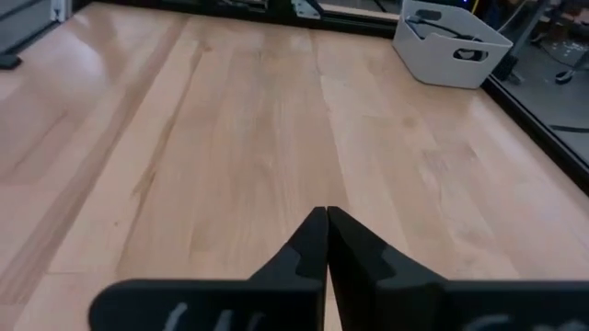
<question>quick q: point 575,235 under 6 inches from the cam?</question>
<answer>No</answer>
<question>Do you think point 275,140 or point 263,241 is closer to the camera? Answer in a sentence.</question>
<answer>Point 263,241 is closer to the camera.</answer>
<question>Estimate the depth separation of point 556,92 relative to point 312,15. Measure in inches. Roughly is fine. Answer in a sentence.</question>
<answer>I'd say 84 inches.</answer>
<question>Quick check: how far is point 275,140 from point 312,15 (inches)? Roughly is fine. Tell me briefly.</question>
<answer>Approximately 16 inches.</answer>
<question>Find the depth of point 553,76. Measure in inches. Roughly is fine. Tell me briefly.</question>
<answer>Approximately 118 inches.</answer>
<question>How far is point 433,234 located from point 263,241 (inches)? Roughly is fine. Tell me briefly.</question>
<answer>Just about 6 inches.</answer>
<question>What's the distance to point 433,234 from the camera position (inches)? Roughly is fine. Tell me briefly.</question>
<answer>About 11 inches.</answer>
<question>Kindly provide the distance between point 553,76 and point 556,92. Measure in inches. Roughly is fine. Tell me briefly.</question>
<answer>Around 16 inches, point to point.</answer>
